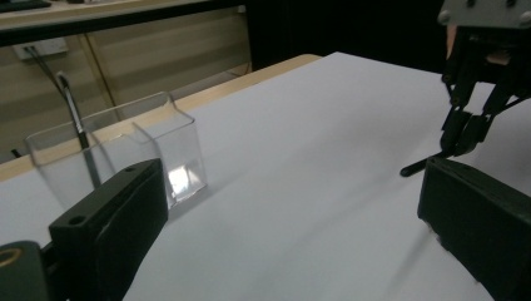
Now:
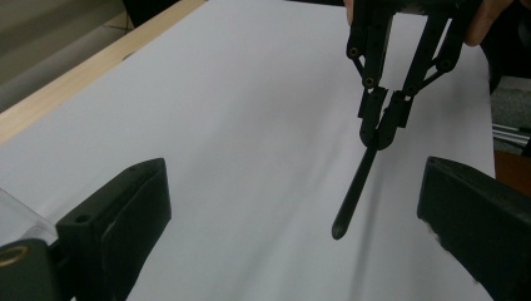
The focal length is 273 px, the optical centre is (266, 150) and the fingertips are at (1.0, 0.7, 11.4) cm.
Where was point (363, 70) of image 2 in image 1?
[452, 92]
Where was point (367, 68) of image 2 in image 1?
[456, 90]
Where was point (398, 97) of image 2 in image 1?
[478, 117]
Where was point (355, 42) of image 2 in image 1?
[449, 70]
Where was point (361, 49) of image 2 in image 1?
[453, 77]
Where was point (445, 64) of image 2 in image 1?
[521, 92]
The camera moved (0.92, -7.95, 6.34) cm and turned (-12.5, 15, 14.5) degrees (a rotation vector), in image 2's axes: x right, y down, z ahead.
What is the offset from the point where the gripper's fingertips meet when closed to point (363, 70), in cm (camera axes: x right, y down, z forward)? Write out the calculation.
Match in image 1: (452, 92)
Lens distortion: small
With the camera's turn undone = (452, 92) rotated by (12.5, -15, -14.5) degrees = (347, 2)
Disparity in y = 2 - 70 = -68 px
Pixels from centre = 2 - 150 = -148 px
Depth = (focal length * move down - pixels from centre * move ahead) / disparity = (273 * (-7.95) - (-148) * 6.34) / (-68) = (-2170.35 - (-938.32)) / (-68) = -1232.03 / (-68) = 18.1 cm
Right of the camera = (x - centre x) * depth / focal length = (363 - 266) * 18.1 / 273 = 6.4 cm
Down from the camera = (y - centre y) * depth / focal length = (70 - 150) * 18.1 / 273 = -5.3 cm
Offset = (right, down, depth) - fingertips = (6.4, -5.3, 18.1) - (1.0, 0.7, 11.4) = (5.4, -6.0, 6.7) cm
If I closed now, would that point be between the fingertips? no
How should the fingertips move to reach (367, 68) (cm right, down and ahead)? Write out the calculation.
Match in image 1: (456, 90)
Lens distortion: small
With the camera's turn undone = (456, 90) rotated by (12.5, -15, -14.5) degrees = (350, -1)
Disparity in y = -1 - 68 = -69 px
Pixels from centre = -1 - 150 = -151 px
Depth = (focal length * move down - pixels from centre * move ahead) / disparity = (273 * (-7.95) - (-151) * 6.34) / (-69) = (-2170.35 - (-957.34)) / (-69) = -1213.01 / (-69) = 17.6 cm
Right of the camera = (x - centre x) * depth / focal length = (367 - 266) * 17.6 / 273 = 6.5 cm
Down from the camera = (y - centre y) * depth / focal length = (68 - 150) * 17.6 / 273 = -5.3 cm
Offset = (right, down, depth) - fingertips = (6.5, -5.3, 17.6) - (1.0, 0.7, 11.4) = (5.5, -6.0, 6.2) cm
If I closed now, would that point be between the fingertips? no
